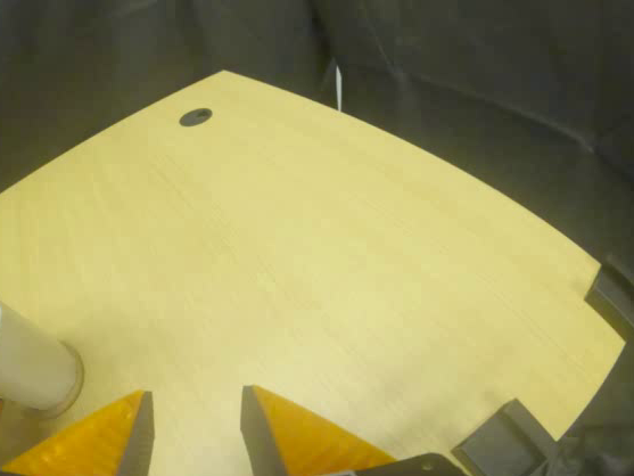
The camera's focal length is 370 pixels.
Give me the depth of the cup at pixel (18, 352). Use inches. 6.8
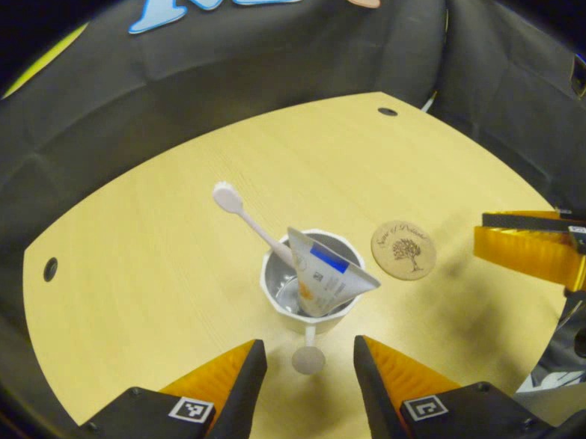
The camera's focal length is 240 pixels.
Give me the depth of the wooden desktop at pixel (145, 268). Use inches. 12.0
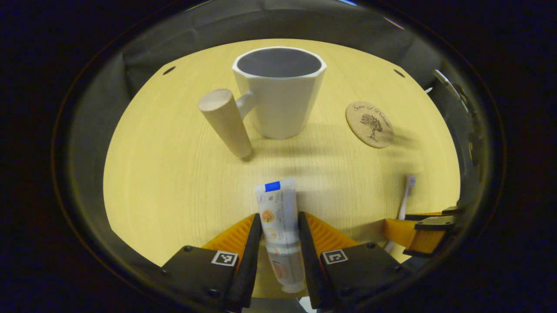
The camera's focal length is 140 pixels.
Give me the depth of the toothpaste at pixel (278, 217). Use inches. 4.3
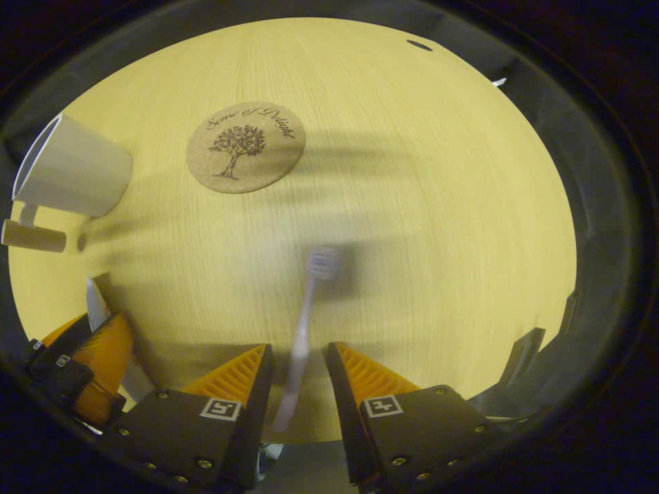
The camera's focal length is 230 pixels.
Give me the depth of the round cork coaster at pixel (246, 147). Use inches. 5.4
